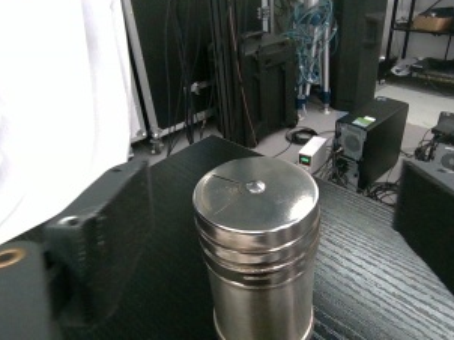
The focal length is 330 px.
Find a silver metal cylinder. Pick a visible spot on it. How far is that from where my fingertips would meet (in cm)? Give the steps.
Where the fingertips would meet: at (269, 177), depth ≈ 11.2 cm
Silver metal cylinder: at (256, 196), depth ≈ 10.4 cm
Forward = object depth − fingertip depth = 10.4 − 11.2 = -0.8 cm
Right of the fingertips ≈ -0.5 cm
Down from the fingertips ≈ 0.5 cm
Total distance = √(forward² + right² + down²) = √((-0.8)² + (-0.5)² + 0.5²) = 1.1 cm
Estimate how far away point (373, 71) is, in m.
2.27
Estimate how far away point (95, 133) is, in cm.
166.2
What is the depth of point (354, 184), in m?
1.58
